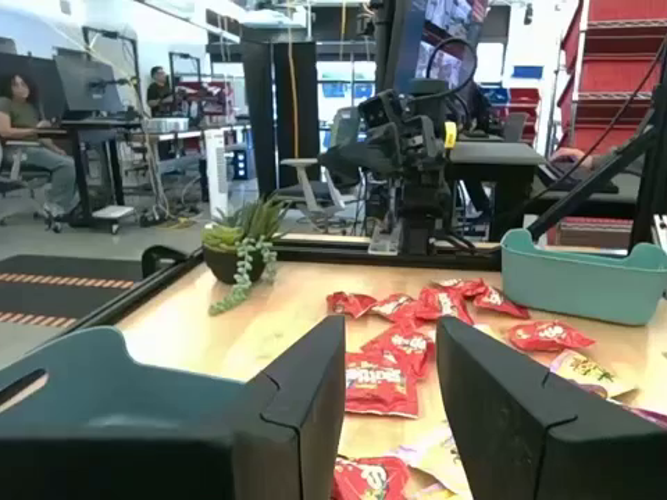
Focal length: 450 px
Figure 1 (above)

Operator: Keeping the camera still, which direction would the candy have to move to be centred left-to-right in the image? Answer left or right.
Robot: Left
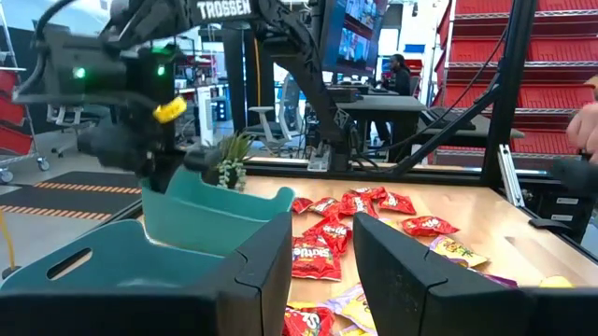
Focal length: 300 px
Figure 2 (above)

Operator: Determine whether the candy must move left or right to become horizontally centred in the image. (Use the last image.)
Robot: Left
